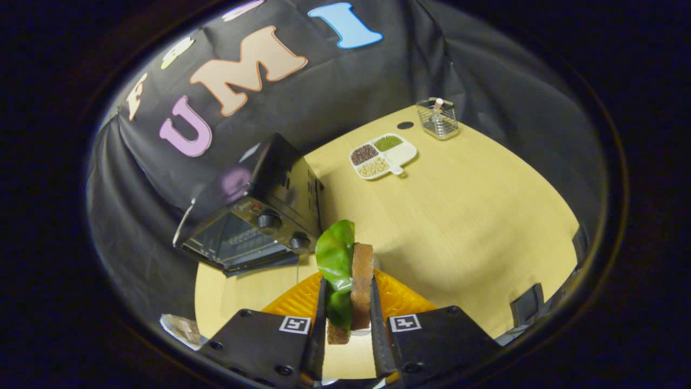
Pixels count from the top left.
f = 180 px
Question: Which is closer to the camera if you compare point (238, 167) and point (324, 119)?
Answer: point (238, 167)

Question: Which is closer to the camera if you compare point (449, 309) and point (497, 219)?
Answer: point (449, 309)

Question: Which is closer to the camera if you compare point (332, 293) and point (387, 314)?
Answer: point (387, 314)

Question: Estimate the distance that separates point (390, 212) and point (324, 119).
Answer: approx. 0.494 m

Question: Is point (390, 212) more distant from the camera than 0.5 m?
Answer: no

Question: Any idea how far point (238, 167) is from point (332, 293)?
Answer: approx. 0.318 m

